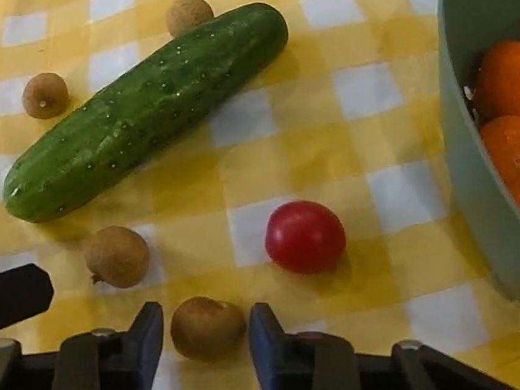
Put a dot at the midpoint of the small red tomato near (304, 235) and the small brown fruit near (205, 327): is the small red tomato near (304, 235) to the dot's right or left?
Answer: right
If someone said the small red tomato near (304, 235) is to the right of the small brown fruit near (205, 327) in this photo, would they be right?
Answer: yes
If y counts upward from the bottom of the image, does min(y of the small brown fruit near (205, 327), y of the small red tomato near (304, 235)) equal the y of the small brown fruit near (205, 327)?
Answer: yes
